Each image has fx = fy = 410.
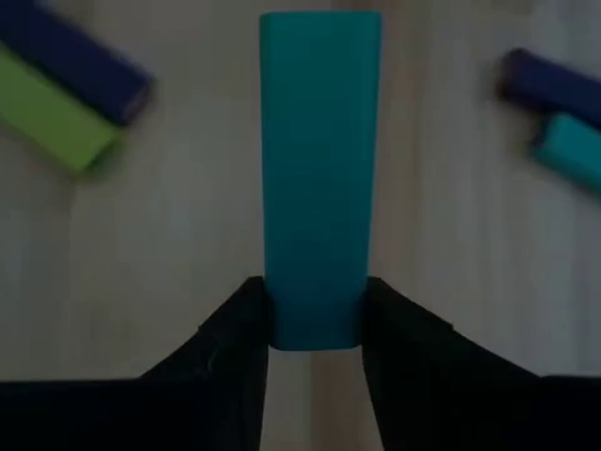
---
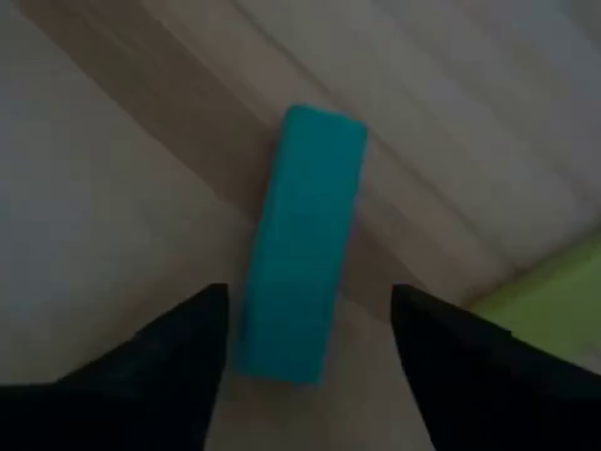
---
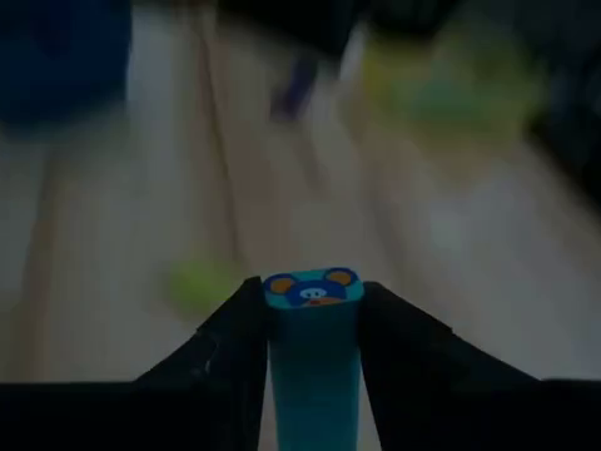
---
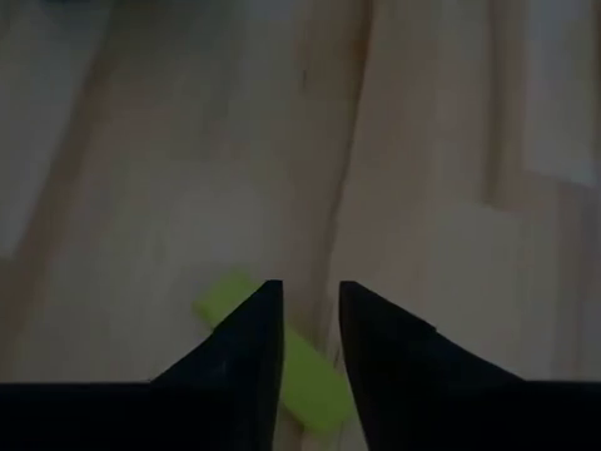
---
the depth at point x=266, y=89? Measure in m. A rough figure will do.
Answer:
about 0.21 m
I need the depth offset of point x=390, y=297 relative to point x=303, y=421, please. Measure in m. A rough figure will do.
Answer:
about 0.03 m
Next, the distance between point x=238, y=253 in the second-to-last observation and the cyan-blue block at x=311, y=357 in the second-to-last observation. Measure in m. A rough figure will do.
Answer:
about 0.19 m
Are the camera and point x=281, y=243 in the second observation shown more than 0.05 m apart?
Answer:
yep
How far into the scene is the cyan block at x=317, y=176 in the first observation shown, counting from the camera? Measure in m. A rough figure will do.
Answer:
about 0.09 m
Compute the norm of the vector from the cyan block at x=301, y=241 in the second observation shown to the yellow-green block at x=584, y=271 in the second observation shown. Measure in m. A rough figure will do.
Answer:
about 0.09 m
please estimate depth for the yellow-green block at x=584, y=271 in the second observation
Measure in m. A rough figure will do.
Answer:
about 0.13 m
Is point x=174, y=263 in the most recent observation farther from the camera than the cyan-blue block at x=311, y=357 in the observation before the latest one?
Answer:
yep
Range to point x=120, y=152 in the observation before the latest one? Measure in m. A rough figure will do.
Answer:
about 0.30 m
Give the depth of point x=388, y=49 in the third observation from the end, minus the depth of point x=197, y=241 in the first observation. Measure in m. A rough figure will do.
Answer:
-0.04 m
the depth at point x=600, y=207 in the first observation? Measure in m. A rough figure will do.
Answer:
about 0.23 m
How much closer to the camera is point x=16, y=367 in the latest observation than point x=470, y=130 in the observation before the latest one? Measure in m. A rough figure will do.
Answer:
0.30 m
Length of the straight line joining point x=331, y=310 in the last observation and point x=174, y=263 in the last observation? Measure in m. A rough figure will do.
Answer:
about 0.07 m
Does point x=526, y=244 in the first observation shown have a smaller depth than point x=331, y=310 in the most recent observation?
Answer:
nope
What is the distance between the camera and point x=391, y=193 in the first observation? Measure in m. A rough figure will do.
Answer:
about 0.20 m
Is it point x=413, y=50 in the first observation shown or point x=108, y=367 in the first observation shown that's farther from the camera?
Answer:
point x=413, y=50 in the first observation shown
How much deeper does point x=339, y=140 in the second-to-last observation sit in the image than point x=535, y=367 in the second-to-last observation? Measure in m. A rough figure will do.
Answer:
about 0.10 m
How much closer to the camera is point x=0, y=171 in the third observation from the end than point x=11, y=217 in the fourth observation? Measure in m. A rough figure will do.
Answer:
0.06 m
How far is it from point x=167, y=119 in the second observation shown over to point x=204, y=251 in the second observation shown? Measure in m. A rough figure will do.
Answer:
about 0.04 m
